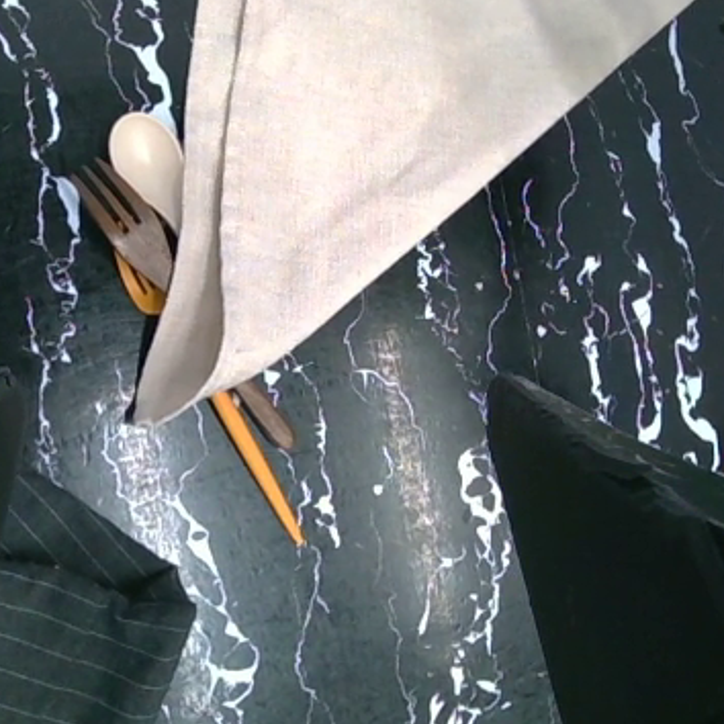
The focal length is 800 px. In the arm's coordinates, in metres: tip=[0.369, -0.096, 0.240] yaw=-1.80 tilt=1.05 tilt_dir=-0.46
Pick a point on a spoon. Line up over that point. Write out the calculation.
Spoon: at (148, 156)
Going straight down, the gripper lands at: (74, 392)
Offset right in the picture ≈ 0.026 m
Offset up in the picture ≈ 0.109 m
Picture right, in the arm's axes = (cos(yaw), sin(yaw)) = (cos(-1.80), sin(-1.80)) = (-0.227, -0.974)
Picture up, in the arm's axes = (-sin(yaw), cos(yaw)) = (0.974, -0.227)
Move = offset right × picture right + offset up × picture up = 0.026 × (-0.227, -0.974) + 0.109 × (0.974, -0.227) = (0.100, -0.050) m
New position = tip + move = (0.369, -0.096) + (0.100, -0.050) = (0.469, -0.146) m
Distance to move = √(0.100² + (-0.050)²) = 0.112 m
Lined up to begin with (within 0.02 m)? 0.112 ≥ 0.02, so no
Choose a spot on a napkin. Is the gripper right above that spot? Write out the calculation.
Napkin: at (416, 3)
Going straight down, the gripper lands at: (74, 392)
Offset right in the picture ≈ 0.177 m
Offset up in the picture ≈ 0.219 m
Picture right, in the arm's axes = (cos(yaw), sin(yaw)) = (cos(-1.80), sin(-1.80)) = (-0.227, -0.974)
Picture up, in the arm's axes = (-sin(yaw), cos(yaw)) = (0.974, -0.227)
Move = offset right × picture right + offset up × picture up = 0.177 × (-0.227, -0.974) + 0.219 × (0.974, -0.227) = (0.173, -0.222) m
New position = tip + move = (0.369, -0.096) + (0.173, -0.222) = (0.542, -0.318) m
Distance to move = √(0.173² + (-0.222)²) = 0.281 m
Lined up (within 0.02 m)? 0.281 ≥ 0.02, so no
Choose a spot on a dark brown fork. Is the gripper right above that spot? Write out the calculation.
Dark brown fork: at (129, 221)
Going straight down, the gripper lands at: (74, 392)
Offset right in the picture ≈ 0.018 m
Offset up in the picture ≈ 0.076 m
Picture right, in the arm's axes = (cos(yaw), sin(yaw)) = (cos(-1.80), sin(-1.80)) = (-0.227, -0.974)
Picture up, in the arm's axes = (-sin(yaw), cos(yaw)) = (0.974, -0.227)
Move = offset right × picture right + offset up × picture up = 0.018 × (-0.227, -0.974) + 0.076 × (0.974, -0.227) = (0.070, -0.035) m
New position = tip + move = (0.369, -0.096) + (0.070, -0.035) = (0.439, -0.131) m
Distance to move = √(0.070² + (-0.035)²) = 0.078 m
Lined up (within 0.02 m)? 0.078 ≥ 0.02, so no
